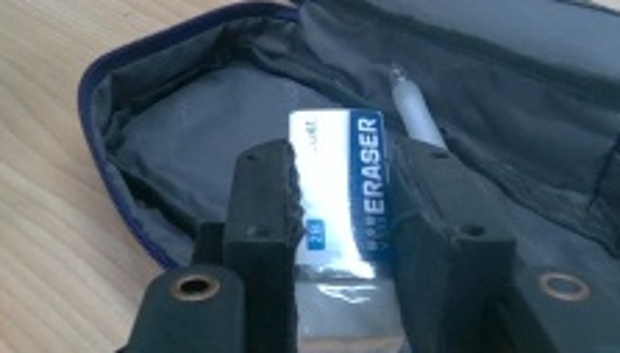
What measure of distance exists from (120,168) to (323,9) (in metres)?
0.12

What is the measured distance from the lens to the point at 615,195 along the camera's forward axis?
0.710 ft

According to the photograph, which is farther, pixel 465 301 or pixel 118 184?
pixel 118 184

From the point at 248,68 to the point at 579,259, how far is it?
0.17m

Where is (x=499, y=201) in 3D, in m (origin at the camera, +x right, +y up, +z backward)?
(0.071, -0.009, -0.230)

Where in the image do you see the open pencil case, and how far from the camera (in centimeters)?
(179, 134), 25.8 centimeters

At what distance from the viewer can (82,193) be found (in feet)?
0.84

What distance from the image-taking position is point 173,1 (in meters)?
0.35

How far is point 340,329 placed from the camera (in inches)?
3.50

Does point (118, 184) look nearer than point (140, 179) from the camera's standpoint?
Yes

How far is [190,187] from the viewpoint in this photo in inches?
9.34

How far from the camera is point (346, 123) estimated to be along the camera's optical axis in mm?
116

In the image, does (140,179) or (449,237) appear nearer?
(449,237)

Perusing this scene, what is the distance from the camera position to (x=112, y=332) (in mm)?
213

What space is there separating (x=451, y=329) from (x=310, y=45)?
8.85 inches

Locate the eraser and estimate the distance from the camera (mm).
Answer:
[343, 198], 100 mm

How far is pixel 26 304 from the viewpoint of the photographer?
22.3 cm

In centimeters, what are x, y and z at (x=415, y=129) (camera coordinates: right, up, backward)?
(4.1, 1.9, -23.8)

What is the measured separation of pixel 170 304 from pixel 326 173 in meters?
0.04
